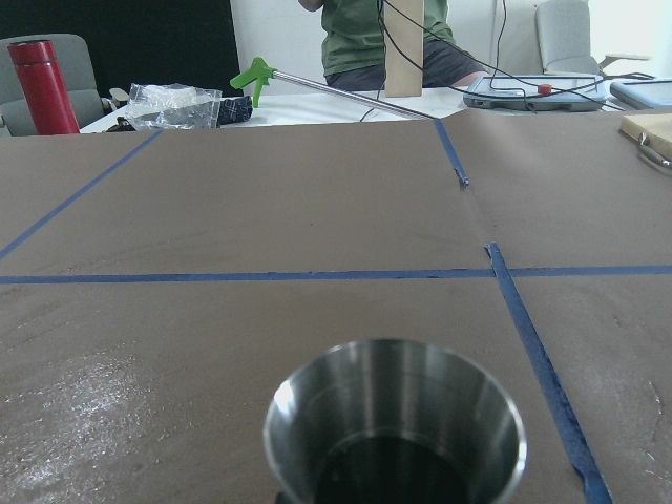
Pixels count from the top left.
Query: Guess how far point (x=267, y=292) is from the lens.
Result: 0.337 meters
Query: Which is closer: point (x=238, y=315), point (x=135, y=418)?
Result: point (x=135, y=418)
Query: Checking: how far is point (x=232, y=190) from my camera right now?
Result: 0.503 meters
